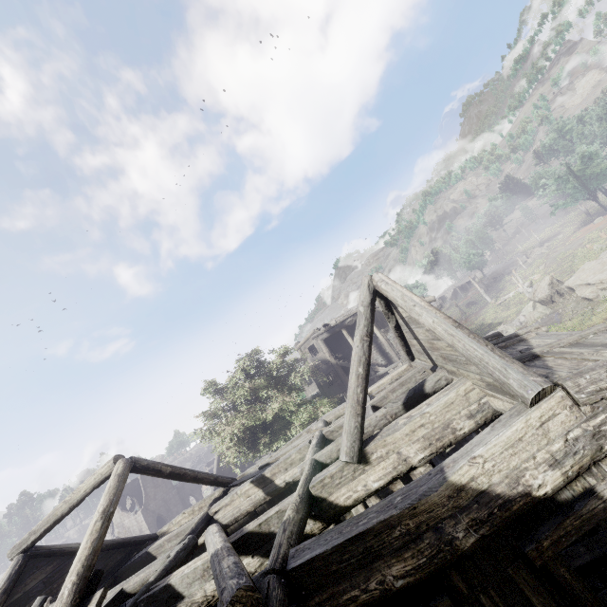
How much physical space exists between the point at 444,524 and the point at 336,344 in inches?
978

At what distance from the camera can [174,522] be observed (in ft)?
43.6

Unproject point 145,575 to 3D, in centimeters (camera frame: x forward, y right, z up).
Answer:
(865, -450, -774)

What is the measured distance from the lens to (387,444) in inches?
249

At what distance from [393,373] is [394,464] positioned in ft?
21.1

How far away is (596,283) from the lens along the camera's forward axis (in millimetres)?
19125

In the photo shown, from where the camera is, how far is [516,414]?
13.1 feet

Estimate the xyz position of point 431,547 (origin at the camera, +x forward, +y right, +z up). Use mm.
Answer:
(3725, 1565, -2997)

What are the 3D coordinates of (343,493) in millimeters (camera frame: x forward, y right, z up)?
(6324, 840, -3963)

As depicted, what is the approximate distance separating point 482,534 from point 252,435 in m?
18.7

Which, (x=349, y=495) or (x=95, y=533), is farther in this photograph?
(x=95, y=533)

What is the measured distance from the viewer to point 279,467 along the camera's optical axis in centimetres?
1042

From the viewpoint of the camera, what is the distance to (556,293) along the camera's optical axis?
24.4 m

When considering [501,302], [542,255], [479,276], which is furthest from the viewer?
[479,276]

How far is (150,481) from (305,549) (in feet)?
168

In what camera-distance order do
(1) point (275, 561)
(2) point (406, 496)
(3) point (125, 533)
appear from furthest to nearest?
(3) point (125, 533), (1) point (275, 561), (2) point (406, 496)

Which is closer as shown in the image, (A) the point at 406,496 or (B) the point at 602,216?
(A) the point at 406,496

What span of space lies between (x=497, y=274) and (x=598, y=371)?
6364 centimetres

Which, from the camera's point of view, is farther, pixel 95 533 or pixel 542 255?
pixel 542 255

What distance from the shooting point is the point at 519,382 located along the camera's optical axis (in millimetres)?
4008

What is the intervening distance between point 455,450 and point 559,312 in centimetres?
1839

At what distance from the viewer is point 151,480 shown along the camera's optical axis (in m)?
44.6

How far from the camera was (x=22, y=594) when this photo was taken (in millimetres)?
9008
